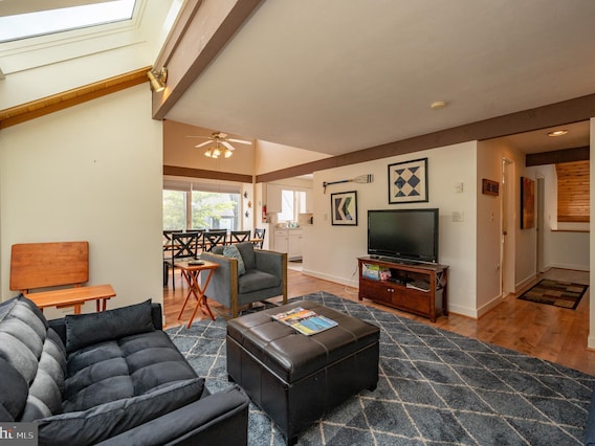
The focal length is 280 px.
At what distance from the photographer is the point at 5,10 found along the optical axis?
5.77 ft

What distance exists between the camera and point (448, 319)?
11.0ft

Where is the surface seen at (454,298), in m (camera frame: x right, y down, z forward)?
(2.03, 0.98, 3.57)

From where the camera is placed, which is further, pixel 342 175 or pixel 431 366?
pixel 342 175

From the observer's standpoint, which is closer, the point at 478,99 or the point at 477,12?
the point at 477,12

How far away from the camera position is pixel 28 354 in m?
1.14

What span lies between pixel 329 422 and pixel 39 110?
3.51 meters

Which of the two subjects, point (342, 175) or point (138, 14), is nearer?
point (138, 14)

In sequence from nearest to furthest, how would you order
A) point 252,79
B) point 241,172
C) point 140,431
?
point 140,431 → point 252,79 → point 241,172

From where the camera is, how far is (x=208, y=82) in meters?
2.41

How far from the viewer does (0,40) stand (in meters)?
2.23

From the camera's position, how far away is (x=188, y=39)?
2145 millimetres

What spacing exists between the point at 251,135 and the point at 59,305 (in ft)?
9.20

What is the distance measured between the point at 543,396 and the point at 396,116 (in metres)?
2.77

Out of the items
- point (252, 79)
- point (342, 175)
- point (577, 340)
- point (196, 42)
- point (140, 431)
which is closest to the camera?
point (140, 431)

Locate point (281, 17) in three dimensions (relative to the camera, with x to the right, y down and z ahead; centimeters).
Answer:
(-9, -120, 162)

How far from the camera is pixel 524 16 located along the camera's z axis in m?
1.58

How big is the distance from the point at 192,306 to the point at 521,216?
5.38 metres

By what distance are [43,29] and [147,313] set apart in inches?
102

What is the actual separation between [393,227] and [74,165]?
374 centimetres

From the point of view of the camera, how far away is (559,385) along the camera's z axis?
2.01m

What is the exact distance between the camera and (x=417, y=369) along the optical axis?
7.36 ft

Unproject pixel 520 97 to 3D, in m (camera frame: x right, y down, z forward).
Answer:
(2.13, -1.19, 2.63)
